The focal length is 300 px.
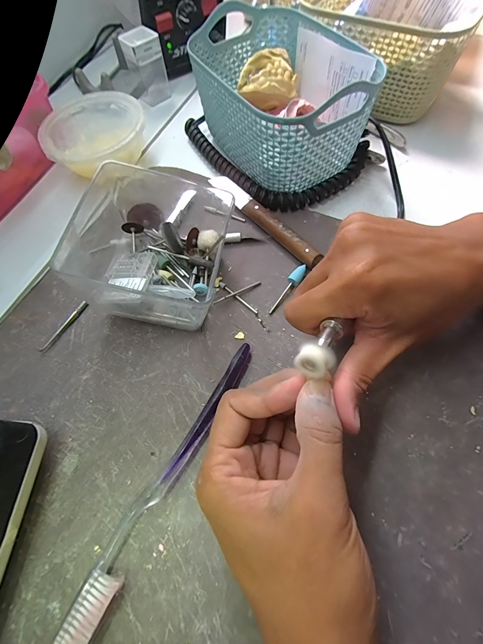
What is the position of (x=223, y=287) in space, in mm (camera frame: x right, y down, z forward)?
(-15, -28, 248)

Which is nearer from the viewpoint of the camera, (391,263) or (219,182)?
(391,263)

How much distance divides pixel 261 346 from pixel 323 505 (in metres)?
0.122

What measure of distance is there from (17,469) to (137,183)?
0.196 metres

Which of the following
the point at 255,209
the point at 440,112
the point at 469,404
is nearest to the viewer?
the point at 469,404

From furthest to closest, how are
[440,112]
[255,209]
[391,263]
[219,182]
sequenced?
[440,112] → [219,182] → [255,209] → [391,263]

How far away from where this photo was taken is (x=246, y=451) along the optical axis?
154 millimetres

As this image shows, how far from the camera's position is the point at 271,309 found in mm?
239

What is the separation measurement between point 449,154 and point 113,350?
380mm

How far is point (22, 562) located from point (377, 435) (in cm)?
22.7

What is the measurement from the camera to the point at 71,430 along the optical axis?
8.07 inches

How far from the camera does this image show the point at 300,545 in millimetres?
114

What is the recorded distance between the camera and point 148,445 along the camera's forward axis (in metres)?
0.199

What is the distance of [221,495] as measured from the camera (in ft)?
0.451

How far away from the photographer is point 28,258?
10.81 inches

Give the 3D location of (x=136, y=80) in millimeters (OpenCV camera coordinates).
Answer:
(-131, -301, 372)

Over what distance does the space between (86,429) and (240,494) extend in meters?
0.126

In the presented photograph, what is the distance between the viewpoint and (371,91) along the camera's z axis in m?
0.225

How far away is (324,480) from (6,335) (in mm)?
258

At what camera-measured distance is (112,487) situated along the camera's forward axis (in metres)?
0.189

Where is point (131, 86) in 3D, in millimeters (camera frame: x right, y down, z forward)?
(-138, -296, 375)

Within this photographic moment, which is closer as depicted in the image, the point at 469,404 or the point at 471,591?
the point at 471,591

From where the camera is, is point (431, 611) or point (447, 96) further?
point (447, 96)
